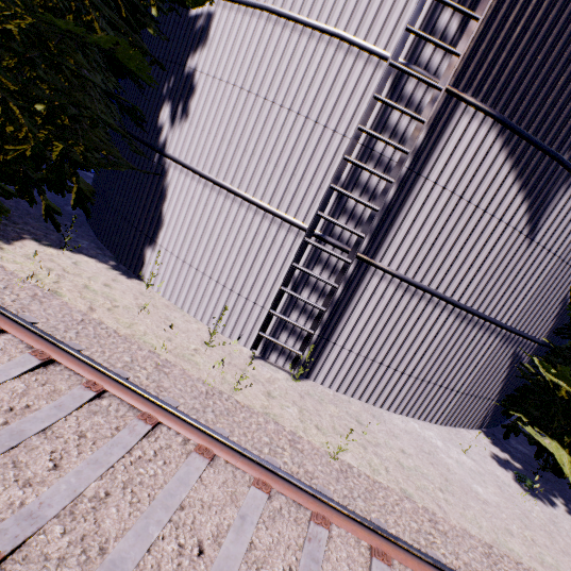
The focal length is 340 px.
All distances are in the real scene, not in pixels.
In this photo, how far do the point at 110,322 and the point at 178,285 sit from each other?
6.17 feet

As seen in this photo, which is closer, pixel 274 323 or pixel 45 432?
pixel 45 432

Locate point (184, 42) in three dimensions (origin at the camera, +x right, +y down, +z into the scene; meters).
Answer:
(-2.06, -5.01, 7.51)

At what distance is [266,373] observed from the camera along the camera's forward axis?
6612mm

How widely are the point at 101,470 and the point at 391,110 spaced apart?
258 inches

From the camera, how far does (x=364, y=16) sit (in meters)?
5.85

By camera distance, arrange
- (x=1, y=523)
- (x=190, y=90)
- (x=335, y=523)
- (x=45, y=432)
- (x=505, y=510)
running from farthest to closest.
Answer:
1. (x=190, y=90)
2. (x=505, y=510)
3. (x=335, y=523)
4. (x=45, y=432)
5. (x=1, y=523)

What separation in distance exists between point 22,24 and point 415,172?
7147mm

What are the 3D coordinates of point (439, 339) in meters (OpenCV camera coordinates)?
(3.26, 1.15, 6.92)

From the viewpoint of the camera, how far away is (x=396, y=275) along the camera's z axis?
21.2 feet

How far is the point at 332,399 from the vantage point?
22.3 ft

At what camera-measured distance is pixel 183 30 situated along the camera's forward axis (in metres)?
7.57

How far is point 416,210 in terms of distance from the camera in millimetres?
6207

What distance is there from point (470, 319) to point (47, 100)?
9201 mm

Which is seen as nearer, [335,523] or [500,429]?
[335,523]

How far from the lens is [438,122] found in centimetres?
587

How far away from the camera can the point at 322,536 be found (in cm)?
350

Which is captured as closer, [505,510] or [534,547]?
[534,547]

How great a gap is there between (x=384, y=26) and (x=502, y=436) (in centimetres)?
1007

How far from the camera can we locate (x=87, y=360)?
4.26m

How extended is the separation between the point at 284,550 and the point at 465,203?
6042 mm

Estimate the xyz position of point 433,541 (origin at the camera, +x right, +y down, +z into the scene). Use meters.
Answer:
(1.95, 3.37, 4.16)

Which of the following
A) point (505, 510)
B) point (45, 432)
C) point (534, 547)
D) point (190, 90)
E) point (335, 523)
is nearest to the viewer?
point (45, 432)
